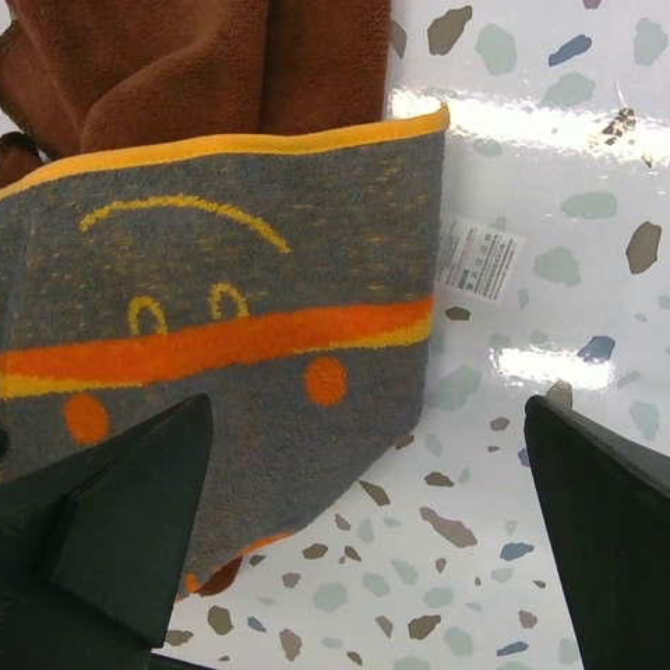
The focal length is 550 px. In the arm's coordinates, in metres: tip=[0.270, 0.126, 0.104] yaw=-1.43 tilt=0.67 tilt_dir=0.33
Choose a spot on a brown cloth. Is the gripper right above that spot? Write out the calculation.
Brown cloth: pixel (90, 76)
Going straight down, the gripper lands at: (398, 346)
Offset right in the picture ≈ -0.117 m
Offset up in the picture ≈ 0.105 m
Picture right, in the arm's axes = (cos(yaw), sin(yaw)) = (cos(-1.43), sin(-1.43)) = (0.140, -0.990)
Picture up, in the arm's axes = (-sin(yaw), cos(yaw)) = (0.990, 0.140)
Move = offset right × picture right + offset up × picture up = -0.117 × (0.140, -0.990) + 0.105 × (0.990, 0.140) = (0.088, 0.131) m
Goal = tip + move = (0.270, 0.126) + (0.088, 0.131) = (0.358, 0.257) m
Length of the move = √(0.088² + 0.131²) = 0.158 m
Lined up (within 0.02 m)? 0.158 ≥ 0.02, so no
